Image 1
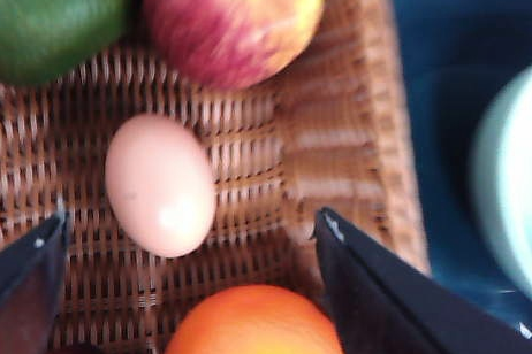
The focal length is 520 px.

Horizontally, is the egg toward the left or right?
left
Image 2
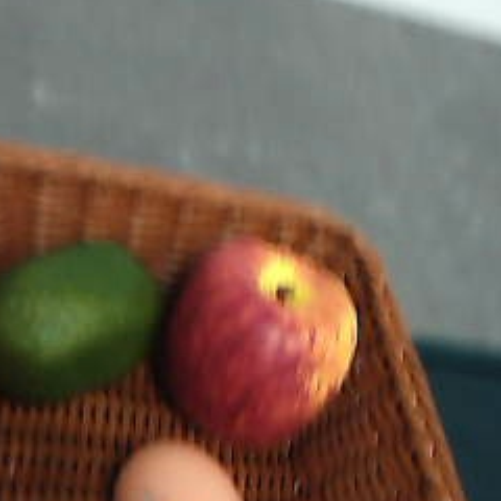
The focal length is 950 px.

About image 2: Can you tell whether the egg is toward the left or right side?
left
